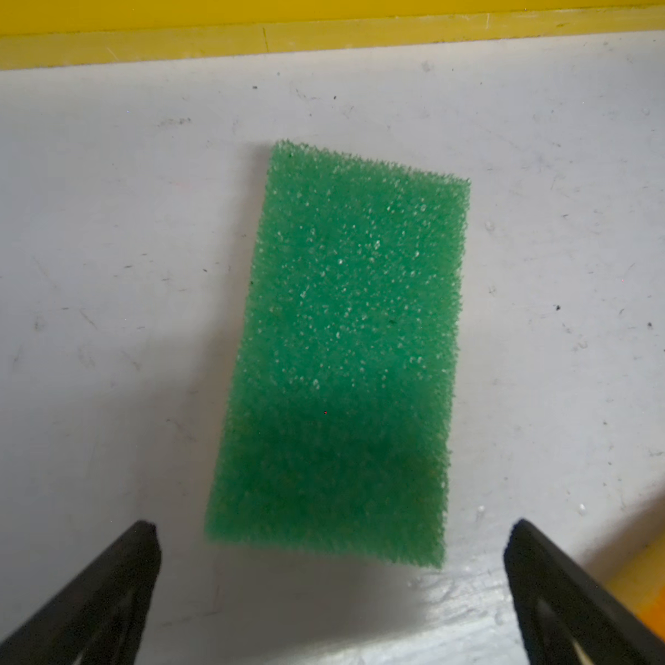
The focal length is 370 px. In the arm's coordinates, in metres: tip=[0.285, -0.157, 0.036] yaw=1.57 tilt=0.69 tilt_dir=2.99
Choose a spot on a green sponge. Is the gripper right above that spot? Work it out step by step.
Green sponge: at (329, 476)
Spot straight below the gripper: (320, 526)
Error right in the image ~ 0.003 m
Error up in the image ~ 0.012 m
Image right, in the arm's axes = (cos(yaw), sin(yaw)) = (cos(1.57), sin(1.57)) = (0.001, 1.000)
Image up, in the arm's axes = (-sin(yaw), cos(yaw)) = (-1.000, 0.001)
Move = error right * image right + error up * image up = 0.003 * (0.001, 1.000) + 0.012 * (-1.000, 0.001) = (-0.012, 0.003) m
Goal = tip + move = (0.285, -0.157) + (-0.012, 0.003) = (0.273, -0.154) m
Distance to move = sqrt((-0.012)**2 + 0.003**2) = 0.012 m
Lined up (within 0.02 m)? 0.012 < 0.02, so yes
